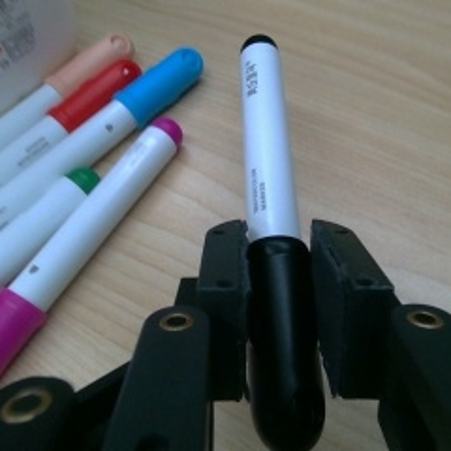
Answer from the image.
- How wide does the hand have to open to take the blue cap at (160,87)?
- around 0.7 inches
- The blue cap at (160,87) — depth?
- around 7.0 inches
